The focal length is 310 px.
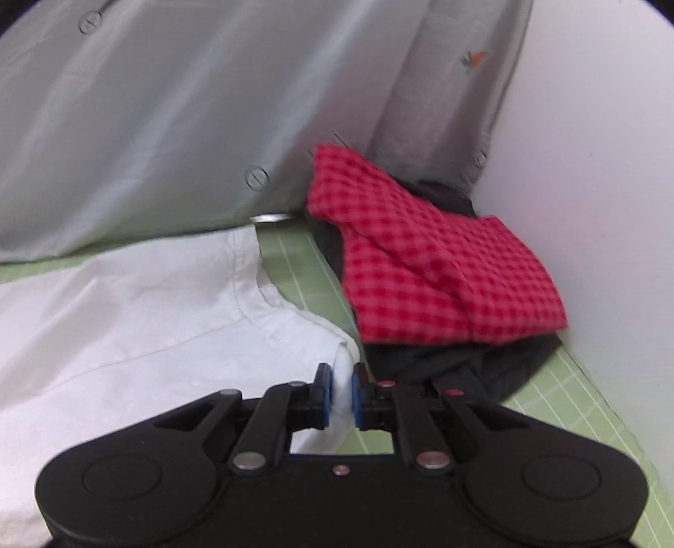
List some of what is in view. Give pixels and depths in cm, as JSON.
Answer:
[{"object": "dark garment", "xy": [497, 362], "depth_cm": 26.0}]

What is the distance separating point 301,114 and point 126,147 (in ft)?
0.662

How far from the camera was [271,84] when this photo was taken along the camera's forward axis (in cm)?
26.8

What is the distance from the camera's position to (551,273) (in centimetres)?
33.4

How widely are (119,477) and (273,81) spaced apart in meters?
0.344

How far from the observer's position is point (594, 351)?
277 mm

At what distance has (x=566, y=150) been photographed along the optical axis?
280mm

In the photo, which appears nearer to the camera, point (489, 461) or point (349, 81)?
point (489, 461)

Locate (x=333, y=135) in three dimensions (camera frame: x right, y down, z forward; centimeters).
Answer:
(-1.1, -18.2, 32.9)

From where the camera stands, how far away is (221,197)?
0.345m

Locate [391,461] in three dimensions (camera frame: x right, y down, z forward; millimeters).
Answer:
(10, 34, 56)

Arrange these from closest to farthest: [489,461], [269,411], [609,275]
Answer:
[489,461]
[269,411]
[609,275]

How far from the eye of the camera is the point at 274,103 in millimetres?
284

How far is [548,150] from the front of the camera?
0.305 meters

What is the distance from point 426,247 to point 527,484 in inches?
8.21

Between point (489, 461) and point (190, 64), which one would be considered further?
point (190, 64)

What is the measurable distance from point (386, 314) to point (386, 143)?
0.252m

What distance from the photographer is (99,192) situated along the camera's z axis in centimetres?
27.7
